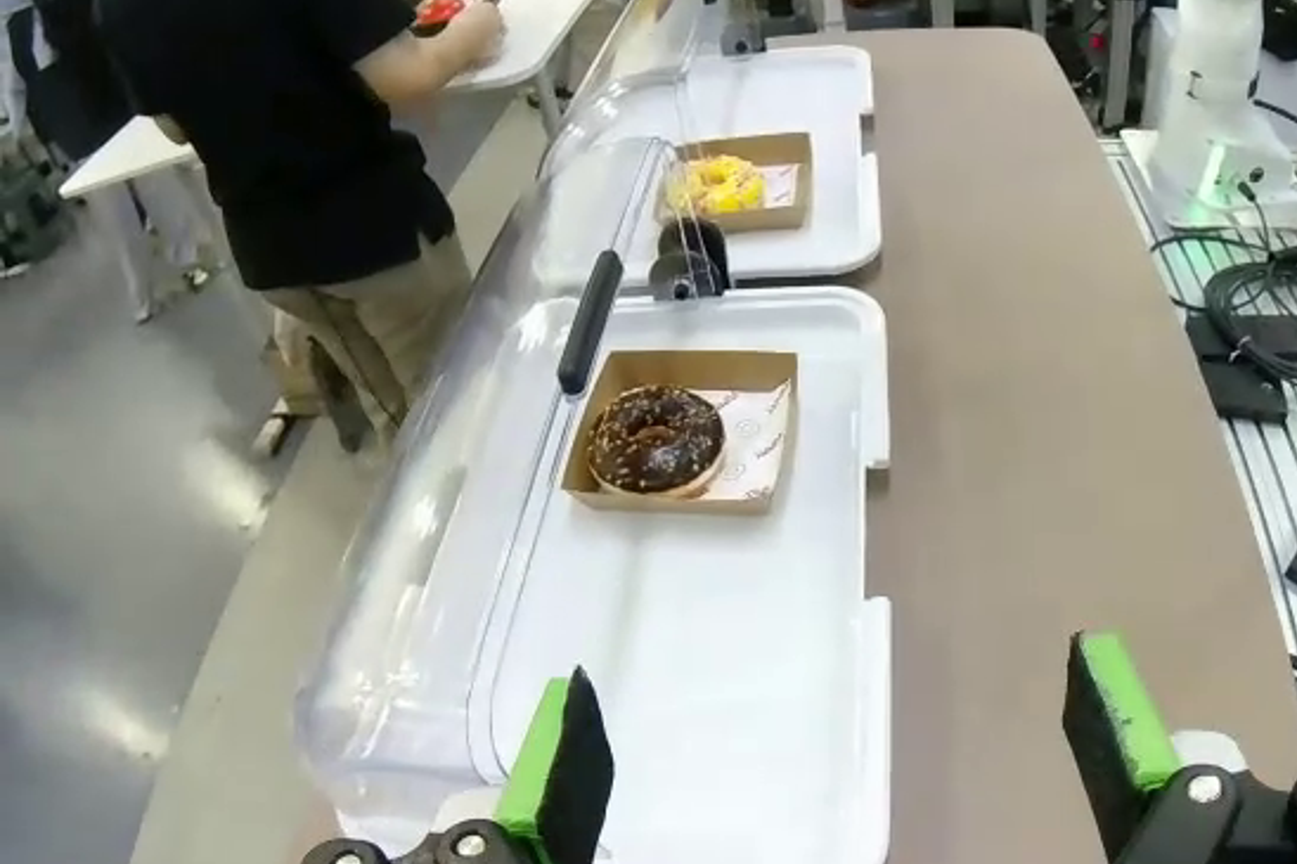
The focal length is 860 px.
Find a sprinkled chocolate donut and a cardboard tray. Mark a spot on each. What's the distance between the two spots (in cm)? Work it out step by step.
Sprinkled chocolate donut: at (659, 436), depth ≈ 57.2 cm
Cardboard tray: at (706, 370), depth ≈ 62.1 cm
Difference in the image plane ≈ 5.5 cm
Depth difference = 62.1 - 57.2 = 4.9 cm
Straight-line distance = √(difference in the image plane² + depth difference²) = √(5.5² + 4.9²) = 7.4 cm
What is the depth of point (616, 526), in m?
0.55
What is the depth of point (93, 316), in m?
2.53
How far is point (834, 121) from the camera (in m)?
0.88
